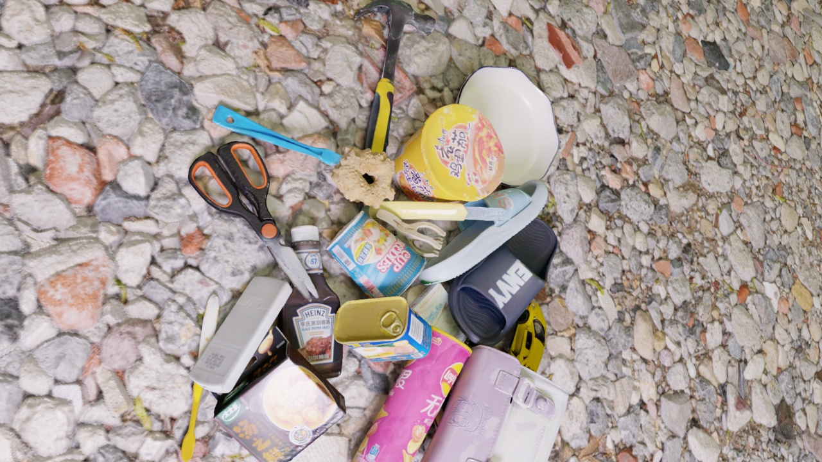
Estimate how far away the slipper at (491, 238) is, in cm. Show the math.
Opposite edges: (418, 278), (544, 183)
Physical size across the view ≈ 23.4 cm
Size in the image = √((544 − 418)² + (278 − 183)²) = 158 px
Focal length ≈ 590 px
Distance from the camera = focal length × physical size ÷ size in the image = 590 × 23.4 ÷ 158 = 87.4 cm
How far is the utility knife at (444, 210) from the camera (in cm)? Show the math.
Opposite edges: (379, 209), (508, 213)
Physical size across the view ≈ 17.9 cm
Size in the image = √((508 − 379)² + (213 − 209)²) = 129 px
Distance from the camera = focal length × physical size ÷ size in the image = 590 × 17.9 ÷ 129 = 81.9 cm
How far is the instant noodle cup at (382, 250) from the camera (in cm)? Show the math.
Opposite edges: (339, 231), (409, 286)
Physical size across the view ≈ 11.9 cm
Size in the image = √((409 − 339)² + (286 − 231)²) = 89 px
Distance from the camera = focal length × physical size ÷ size in the image = 590 × 11.9 ÷ 89 = 78.9 cm
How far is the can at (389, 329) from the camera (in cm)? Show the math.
Opposite edges: (334, 334), (431, 327)
Physical size across the view ≈ 12.4 cm
Size in the image = √((431 − 334)² + (334 − 327)²) = 97 px
Distance from the camera = focal length × physical size ÷ size in the image = 590 × 12.4 ÷ 97 = 75.4 cm
